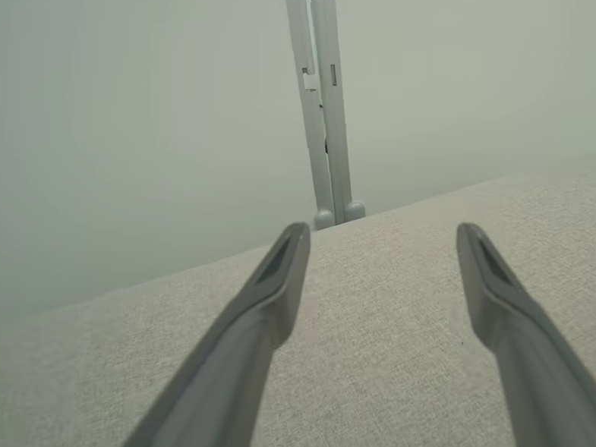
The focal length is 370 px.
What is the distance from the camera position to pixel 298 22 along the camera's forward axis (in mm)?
569

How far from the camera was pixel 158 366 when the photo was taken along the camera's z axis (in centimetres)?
27.3

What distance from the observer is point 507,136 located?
2.467ft

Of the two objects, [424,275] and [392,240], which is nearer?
[424,275]

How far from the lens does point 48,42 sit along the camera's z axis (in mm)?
508

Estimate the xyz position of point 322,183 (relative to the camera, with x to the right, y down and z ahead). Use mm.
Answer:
(47, -76, 697)

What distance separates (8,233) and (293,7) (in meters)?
0.526

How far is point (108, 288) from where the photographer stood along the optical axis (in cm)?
66.8

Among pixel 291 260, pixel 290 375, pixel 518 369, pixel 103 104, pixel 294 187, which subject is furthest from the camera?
pixel 294 187

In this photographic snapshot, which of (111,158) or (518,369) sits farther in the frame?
(111,158)

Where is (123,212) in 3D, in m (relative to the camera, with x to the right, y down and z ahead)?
(-0.264, -0.019, 0.624)

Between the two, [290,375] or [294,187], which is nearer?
[290,375]

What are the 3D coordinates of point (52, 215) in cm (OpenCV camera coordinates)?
(-35.1, -1.2, 60.0)

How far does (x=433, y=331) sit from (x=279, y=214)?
1.561 ft

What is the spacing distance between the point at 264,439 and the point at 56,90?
0.526 m

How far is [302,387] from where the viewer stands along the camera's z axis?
0.233 metres

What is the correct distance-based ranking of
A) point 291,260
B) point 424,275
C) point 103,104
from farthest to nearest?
point 103,104, point 424,275, point 291,260

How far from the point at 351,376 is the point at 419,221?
0.215 meters

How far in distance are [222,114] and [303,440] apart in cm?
50.0

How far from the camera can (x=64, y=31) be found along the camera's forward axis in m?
0.507

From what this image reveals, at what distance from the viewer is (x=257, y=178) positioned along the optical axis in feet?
2.155

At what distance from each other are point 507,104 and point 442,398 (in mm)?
717

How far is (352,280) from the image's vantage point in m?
0.315
